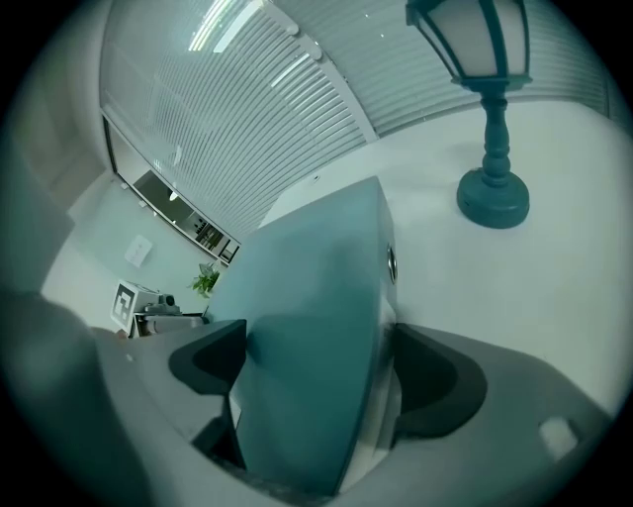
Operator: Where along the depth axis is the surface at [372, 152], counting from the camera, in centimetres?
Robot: around 31.2 centimetres
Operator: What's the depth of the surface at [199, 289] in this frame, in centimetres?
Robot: around 25.2 centimetres
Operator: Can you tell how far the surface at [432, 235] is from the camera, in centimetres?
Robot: around 12.3 centimetres
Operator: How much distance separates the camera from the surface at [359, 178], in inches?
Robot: around 10.7 inches
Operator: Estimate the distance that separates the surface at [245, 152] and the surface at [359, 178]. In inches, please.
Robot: around 19.3 inches
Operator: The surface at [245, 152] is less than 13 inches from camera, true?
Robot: no
